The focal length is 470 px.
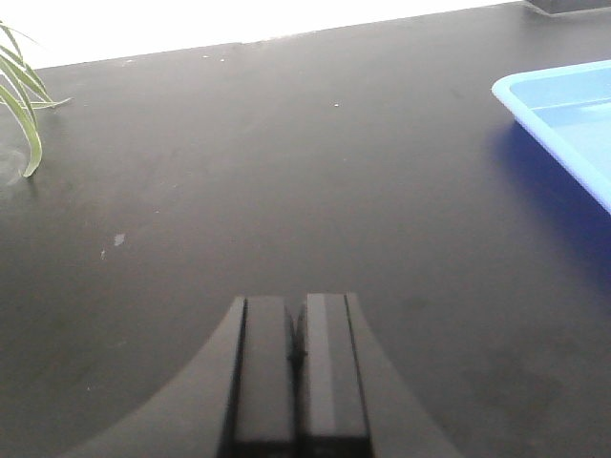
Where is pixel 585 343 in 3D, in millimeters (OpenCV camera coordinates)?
(148, 69, 241)

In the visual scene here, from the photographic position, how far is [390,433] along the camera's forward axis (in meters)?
0.07

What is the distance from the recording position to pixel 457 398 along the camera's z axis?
226 mm

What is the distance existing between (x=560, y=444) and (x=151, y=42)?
0.76 m

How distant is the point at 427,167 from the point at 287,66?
0.32 meters

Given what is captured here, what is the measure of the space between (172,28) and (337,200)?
0.53 metres

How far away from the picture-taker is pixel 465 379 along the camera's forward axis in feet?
0.77

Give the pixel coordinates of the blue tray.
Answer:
(536, 95)

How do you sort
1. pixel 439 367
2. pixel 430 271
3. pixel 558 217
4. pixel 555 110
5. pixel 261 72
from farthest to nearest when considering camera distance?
pixel 261 72
pixel 555 110
pixel 558 217
pixel 430 271
pixel 439 367

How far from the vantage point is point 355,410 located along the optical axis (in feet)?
0.25

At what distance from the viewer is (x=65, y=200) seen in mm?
427

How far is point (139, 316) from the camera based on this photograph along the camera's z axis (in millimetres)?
298

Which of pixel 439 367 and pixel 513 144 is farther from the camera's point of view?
pixel 513 144

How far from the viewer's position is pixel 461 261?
298 mm

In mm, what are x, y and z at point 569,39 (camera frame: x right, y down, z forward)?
(338, -208, 582)

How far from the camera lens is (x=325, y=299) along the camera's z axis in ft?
0.35

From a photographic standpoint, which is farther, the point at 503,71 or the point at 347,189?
the point at 503,71

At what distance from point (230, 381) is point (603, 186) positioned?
0.30m

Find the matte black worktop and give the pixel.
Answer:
(285,142)
